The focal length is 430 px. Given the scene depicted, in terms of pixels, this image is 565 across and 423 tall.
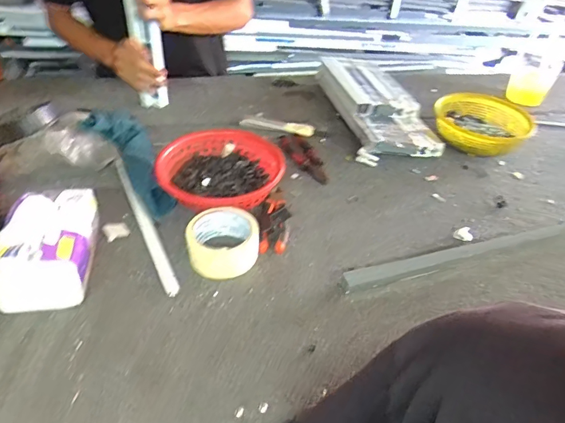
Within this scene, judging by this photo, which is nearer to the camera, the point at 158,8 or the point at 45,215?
the point at 45,215

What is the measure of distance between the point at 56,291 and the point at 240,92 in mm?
713

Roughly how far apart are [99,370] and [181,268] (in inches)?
6.54

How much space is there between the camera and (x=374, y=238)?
2.241 feet

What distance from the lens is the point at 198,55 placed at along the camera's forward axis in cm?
110.9

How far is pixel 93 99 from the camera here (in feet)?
3.13

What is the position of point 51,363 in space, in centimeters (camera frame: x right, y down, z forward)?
(-26.3, 17.3, 50.0)

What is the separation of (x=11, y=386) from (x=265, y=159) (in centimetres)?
48.2

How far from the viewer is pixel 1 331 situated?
526 mm

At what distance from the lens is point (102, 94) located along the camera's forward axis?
98.1cm

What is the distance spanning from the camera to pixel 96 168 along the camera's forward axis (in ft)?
2.50

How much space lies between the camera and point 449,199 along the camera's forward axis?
76.7 centimetres

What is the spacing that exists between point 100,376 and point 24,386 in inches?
3.16

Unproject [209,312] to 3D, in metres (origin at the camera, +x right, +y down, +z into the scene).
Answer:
(-0.093, 0.131, 0.557)

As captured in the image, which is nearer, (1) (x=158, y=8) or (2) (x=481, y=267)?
(2) (x=481, y=267)

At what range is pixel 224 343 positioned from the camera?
52.5 cm

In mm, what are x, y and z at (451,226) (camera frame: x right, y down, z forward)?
(282, 25, 709)

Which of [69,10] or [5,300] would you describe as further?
[69,10]

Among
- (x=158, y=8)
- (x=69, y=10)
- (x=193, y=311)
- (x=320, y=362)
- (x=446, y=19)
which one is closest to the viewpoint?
(x=320, y=362)

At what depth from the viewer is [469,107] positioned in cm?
95.0

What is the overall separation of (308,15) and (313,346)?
217.2 centimetres

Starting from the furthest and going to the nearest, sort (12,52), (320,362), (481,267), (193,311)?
(12,52), (481,267), (193,311), (320,362)

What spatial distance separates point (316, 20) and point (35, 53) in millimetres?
1358
